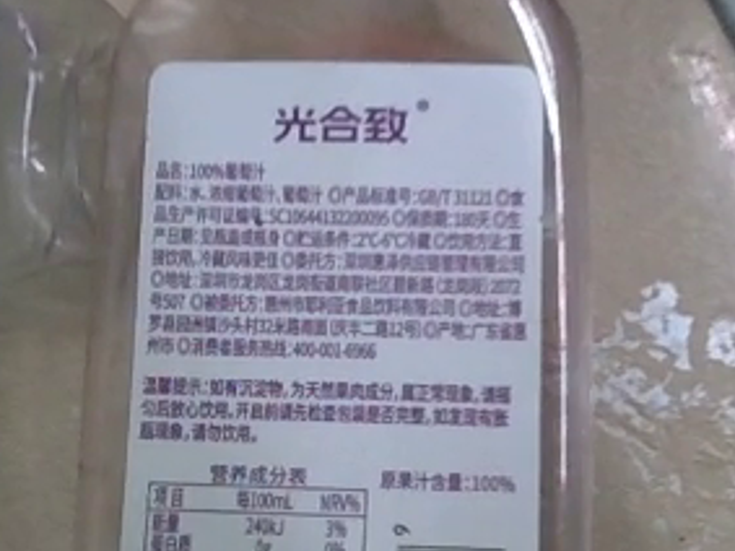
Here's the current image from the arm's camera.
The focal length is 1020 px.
the surface at 544,521 observed depth - 12.5 centimeters
the surface at 494,9 range from camera - 13.0 centimeters
distance from camera to the surface at 196,261 - 13.3 centimeters
